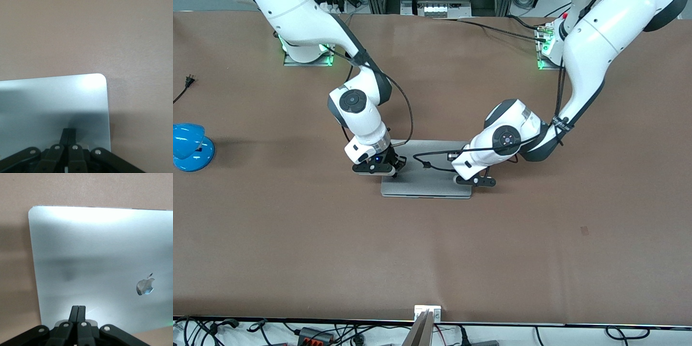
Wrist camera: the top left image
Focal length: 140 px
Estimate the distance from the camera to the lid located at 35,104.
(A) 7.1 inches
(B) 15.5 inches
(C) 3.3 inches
A
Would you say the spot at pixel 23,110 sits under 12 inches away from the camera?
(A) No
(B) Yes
B
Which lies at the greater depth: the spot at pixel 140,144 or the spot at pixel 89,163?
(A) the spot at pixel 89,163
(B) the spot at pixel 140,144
B
